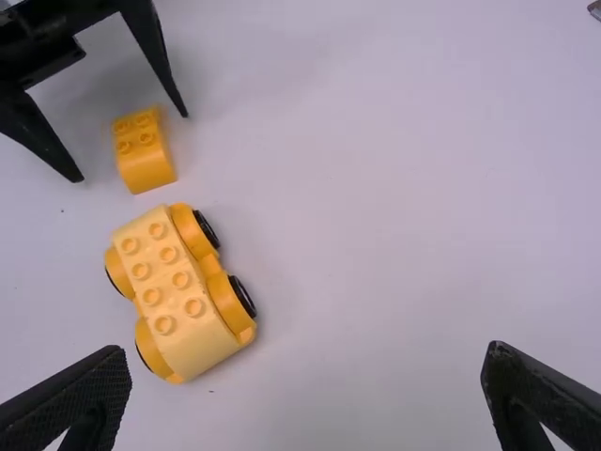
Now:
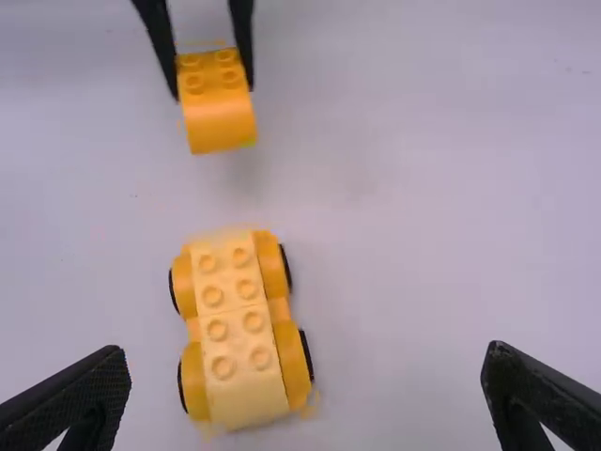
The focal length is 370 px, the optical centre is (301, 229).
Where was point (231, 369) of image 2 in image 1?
[172, 324]
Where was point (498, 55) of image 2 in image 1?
out of view
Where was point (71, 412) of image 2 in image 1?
on the gripper
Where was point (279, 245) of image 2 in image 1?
[194, 211]
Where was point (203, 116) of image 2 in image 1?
moved
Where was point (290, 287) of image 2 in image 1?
[216, 244]
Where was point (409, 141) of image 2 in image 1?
[298, 83]
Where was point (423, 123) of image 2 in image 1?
[307, 62]
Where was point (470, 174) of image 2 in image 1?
[359, 96]
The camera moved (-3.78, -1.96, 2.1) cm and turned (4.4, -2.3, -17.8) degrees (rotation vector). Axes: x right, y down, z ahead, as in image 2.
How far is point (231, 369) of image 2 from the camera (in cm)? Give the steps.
In image 1: (172, 324)
Lens distortion: small
Corrected for the turn = (172, 324) rotated by (-4.4, 2.3, 17.8) degrees = (159, 310)
Shift in x = 159 - 231 = -72 px
Pixels from centre = 159 - 301 = -142 px
Depth = (focal length * move right - pixels from centre * move ahead) / shift = (370 * (-3.78) - (-142) * 2.1) / (-72) = (-1398.6 - (-298.2)) / (-72) = -1100.4 / (-72) = 15.3 cm
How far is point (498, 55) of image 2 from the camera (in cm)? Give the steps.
In image 1: out of view, so can't triangulate
Depth by eye: about 30.7 cm
